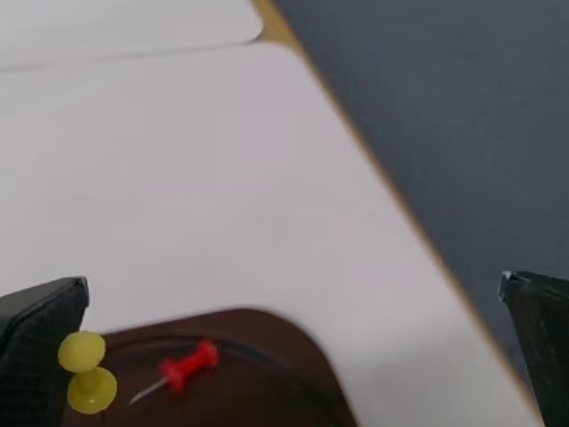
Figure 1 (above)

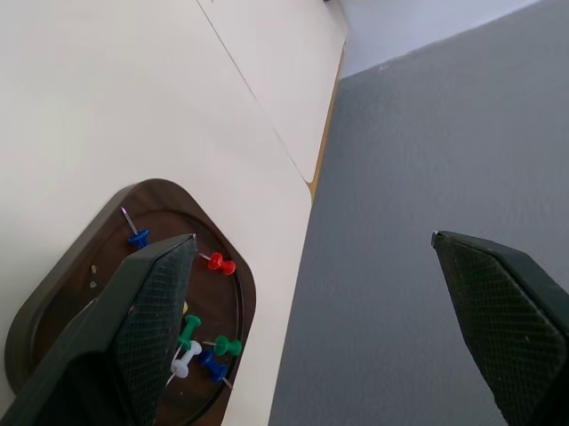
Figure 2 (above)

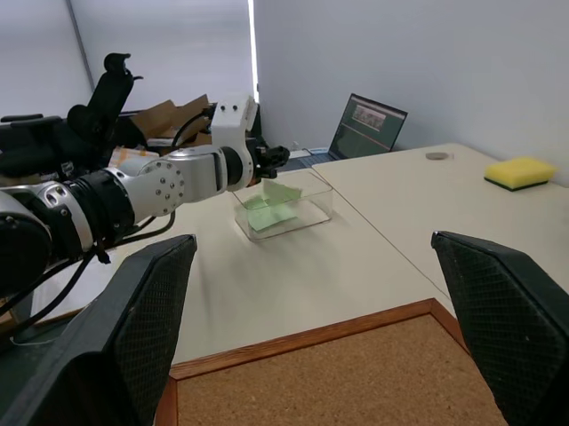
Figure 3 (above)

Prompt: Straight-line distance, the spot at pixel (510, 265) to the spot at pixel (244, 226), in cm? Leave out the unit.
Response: 49.9

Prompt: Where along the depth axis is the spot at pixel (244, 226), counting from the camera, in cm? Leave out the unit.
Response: 55.9

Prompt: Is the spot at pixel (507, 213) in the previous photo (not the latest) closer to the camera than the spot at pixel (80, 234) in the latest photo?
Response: Nope

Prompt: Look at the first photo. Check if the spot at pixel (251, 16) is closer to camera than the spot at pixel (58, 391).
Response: Nope

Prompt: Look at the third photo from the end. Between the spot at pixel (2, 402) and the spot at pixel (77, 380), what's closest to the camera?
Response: spot at pixel (2, 402)

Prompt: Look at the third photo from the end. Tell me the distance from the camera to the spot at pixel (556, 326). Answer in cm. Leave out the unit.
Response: 8.9

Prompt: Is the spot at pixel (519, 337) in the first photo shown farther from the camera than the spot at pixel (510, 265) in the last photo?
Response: Yep

